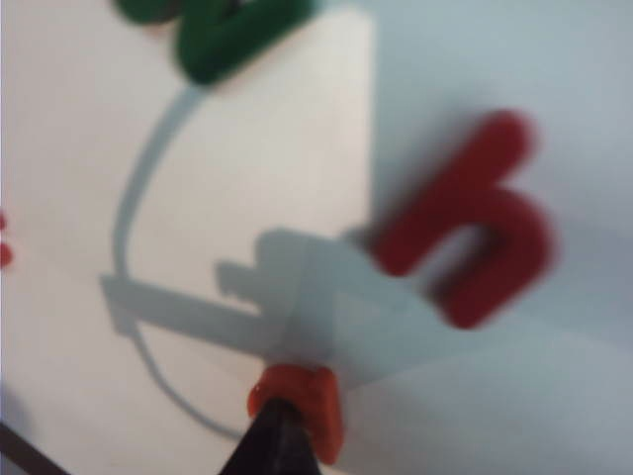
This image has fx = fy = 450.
Input: What's the camera depth reading for pixel x=220, y=398? Use inches.
Output: 4.4 inches
Input: Estimate depth: the dark red letter at x=463, y=207. Use inches.
Output: 2.6 inches
Input: How much distance separates the camera from pixel x=355, y=314? Use inches.
Output: 3.4 inches
Input: Checking: how far is pixel x=355, y=314 from the dark red letter at x=463, y=207? Use inches.
Output: 1.2 inches
